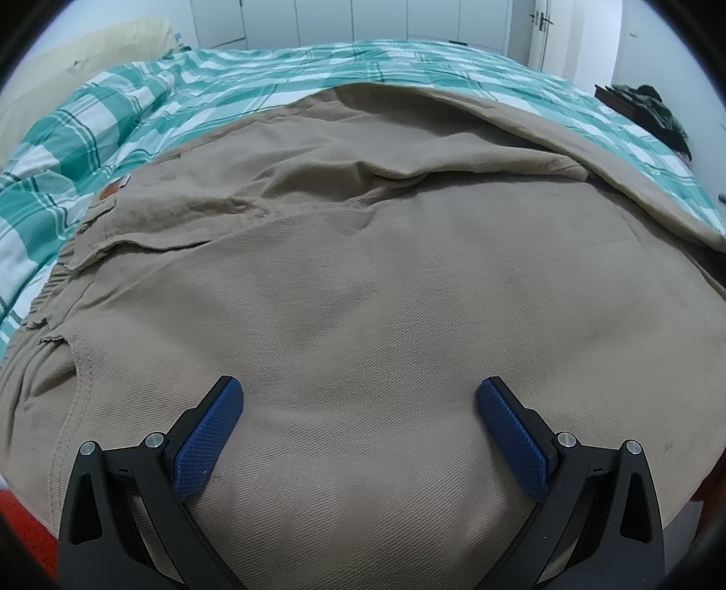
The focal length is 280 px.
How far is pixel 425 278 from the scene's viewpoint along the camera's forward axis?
12.2 centimetres

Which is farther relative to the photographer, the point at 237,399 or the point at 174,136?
the point at 174,136

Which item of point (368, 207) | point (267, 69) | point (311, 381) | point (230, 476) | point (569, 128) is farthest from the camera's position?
point (267, 69)

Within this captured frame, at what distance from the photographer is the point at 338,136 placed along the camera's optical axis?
8.77 inches

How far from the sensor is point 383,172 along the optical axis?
155 mm

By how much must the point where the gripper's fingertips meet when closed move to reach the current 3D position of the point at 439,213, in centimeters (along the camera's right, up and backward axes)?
(4.4, 8.2, -1.3)

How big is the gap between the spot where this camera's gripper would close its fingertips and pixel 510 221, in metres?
0.117

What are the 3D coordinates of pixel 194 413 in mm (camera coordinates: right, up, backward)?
(-54, -37, -75)

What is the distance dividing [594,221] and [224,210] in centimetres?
24.4

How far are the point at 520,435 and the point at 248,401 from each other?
0.325 ft

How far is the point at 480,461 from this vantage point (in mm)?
79

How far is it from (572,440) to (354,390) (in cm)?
8.0

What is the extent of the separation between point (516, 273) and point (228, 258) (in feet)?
0.457

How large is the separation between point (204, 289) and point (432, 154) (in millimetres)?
156

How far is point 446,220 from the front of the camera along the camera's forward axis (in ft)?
0.459

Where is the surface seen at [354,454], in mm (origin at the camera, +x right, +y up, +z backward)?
(-2, -54, -88)

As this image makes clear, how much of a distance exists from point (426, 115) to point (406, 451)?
27.9cm

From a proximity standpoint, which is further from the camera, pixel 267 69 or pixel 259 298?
pixel 267 69

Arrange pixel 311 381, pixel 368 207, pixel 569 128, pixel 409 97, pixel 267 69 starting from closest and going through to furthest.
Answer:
pixel 311 381 → pixel 368 207 → pixel 409 97 → pixel 569 128 → pixel 267 69

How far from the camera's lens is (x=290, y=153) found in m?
0.181

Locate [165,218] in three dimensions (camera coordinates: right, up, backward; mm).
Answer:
(-124, 52, -143)

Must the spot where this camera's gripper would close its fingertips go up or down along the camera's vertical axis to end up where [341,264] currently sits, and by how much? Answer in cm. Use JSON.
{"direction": "up", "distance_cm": 5.1}

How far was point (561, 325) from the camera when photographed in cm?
10.3

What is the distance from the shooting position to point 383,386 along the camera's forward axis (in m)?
0.102

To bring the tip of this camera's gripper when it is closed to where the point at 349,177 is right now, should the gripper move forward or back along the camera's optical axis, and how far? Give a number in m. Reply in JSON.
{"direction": "forward", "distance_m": 0.026}

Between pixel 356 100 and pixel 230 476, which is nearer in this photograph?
pixel 230 476

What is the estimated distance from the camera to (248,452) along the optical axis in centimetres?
8.5
